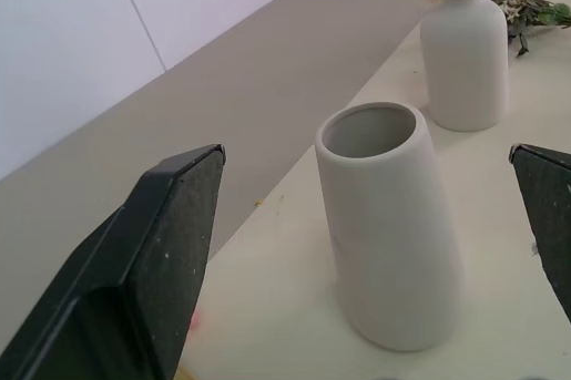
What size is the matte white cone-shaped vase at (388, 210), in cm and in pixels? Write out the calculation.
Actual span ≈ 14.8 cm
Edges: (371, 103), (411, 350)
Span in the image = √((411 - 371)² + (350 - 103)²) = 250 px
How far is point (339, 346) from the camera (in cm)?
27.5
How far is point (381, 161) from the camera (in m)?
0.208
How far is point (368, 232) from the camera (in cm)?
22.2
